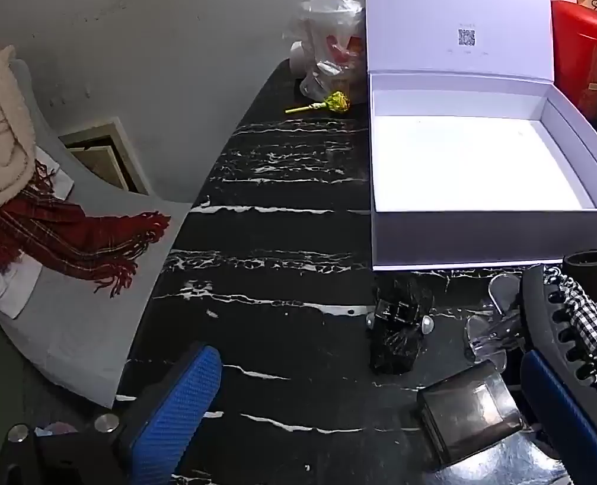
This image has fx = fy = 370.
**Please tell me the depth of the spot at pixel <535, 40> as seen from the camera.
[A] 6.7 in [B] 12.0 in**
[B]

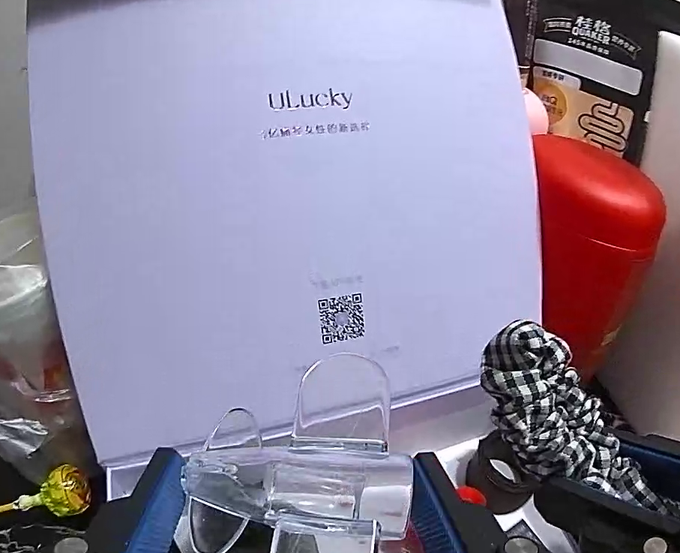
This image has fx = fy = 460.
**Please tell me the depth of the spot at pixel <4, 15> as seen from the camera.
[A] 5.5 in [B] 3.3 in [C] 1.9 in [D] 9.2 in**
[D]

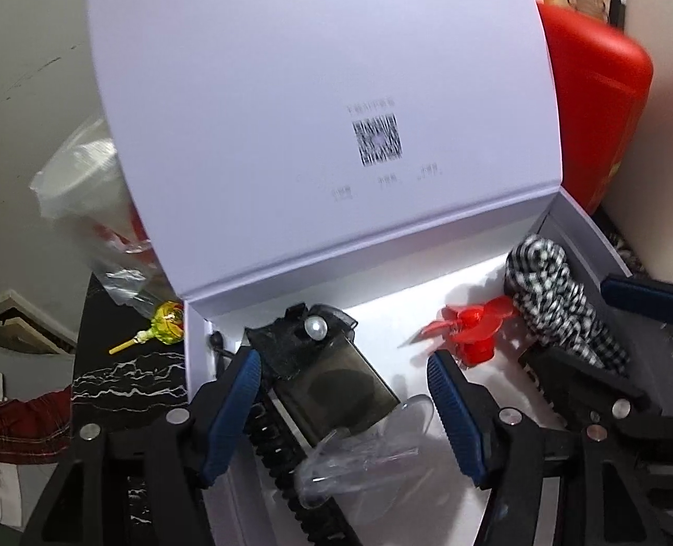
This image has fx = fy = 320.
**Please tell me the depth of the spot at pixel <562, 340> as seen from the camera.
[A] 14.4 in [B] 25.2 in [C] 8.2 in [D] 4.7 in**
[D]

